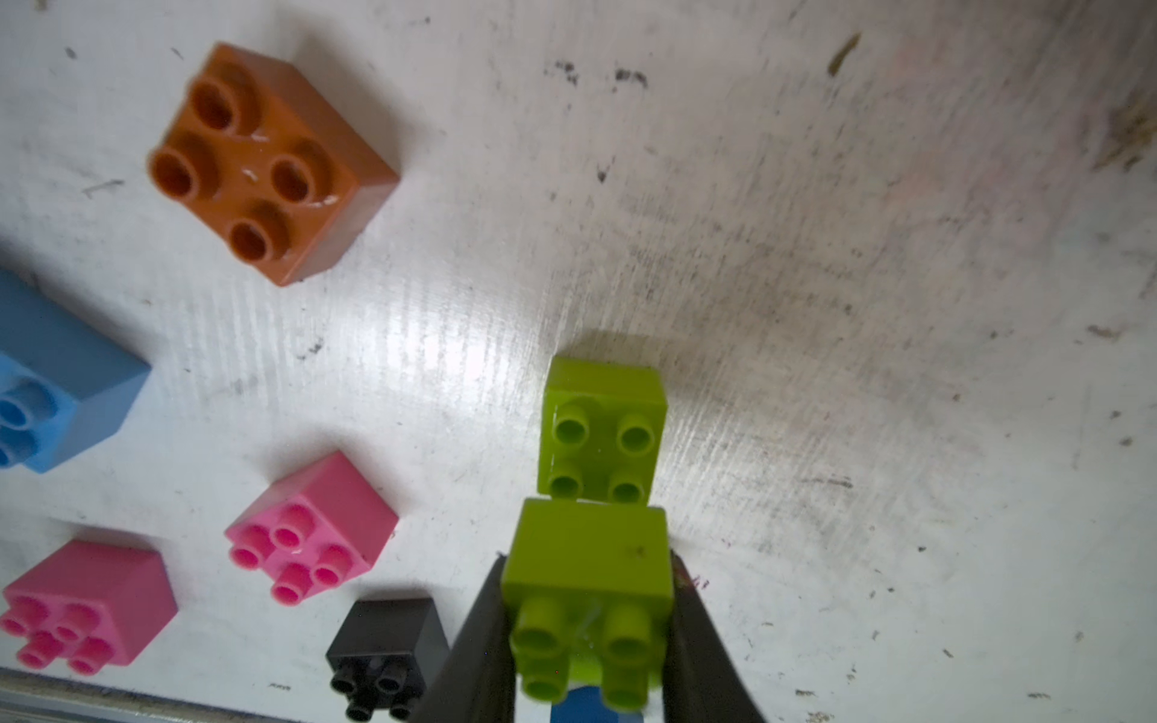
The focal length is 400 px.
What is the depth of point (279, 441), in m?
0.127
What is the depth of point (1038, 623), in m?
0.162
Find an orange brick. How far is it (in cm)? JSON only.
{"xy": [263, 161], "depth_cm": 8.3}
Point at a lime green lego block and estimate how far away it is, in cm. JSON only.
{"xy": [588, 588], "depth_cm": 7.6}
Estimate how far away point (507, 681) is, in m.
0.081
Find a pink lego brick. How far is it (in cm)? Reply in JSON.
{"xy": [315, 528], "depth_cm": 11.8}
